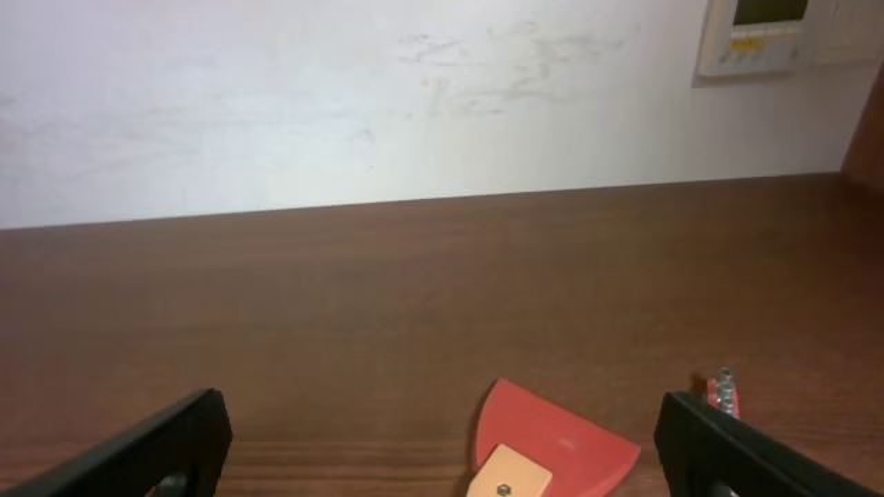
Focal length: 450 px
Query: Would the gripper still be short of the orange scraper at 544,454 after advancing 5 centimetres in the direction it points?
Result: Yes
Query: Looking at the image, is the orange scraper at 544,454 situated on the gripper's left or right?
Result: For the orange scraper at 544,454, it's right.
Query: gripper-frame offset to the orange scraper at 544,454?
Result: Move the gripper 6.2 centimetres right, 14.8 centimetres down and 11.5 centimetres forward.
